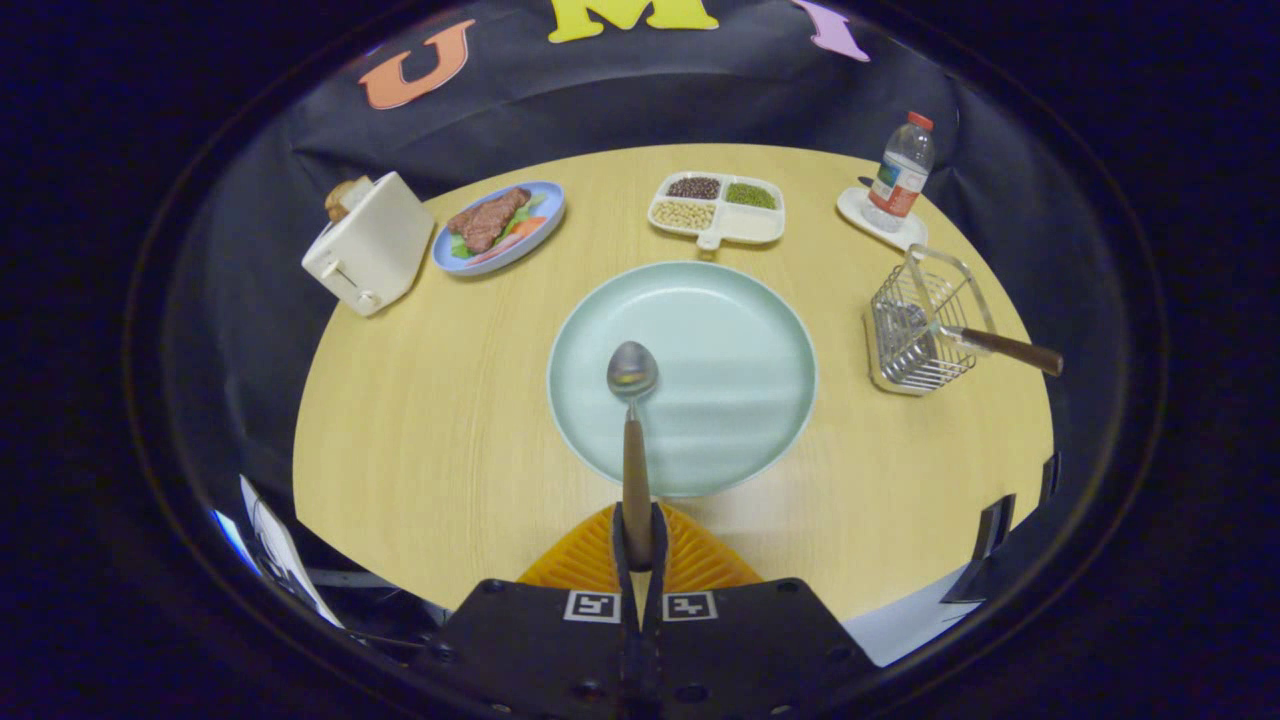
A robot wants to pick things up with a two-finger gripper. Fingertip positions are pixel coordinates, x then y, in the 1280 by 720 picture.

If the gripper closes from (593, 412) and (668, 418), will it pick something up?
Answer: No

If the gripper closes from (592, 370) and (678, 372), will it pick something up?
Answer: Yes

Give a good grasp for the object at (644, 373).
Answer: [[598, 374], [670, 375]]

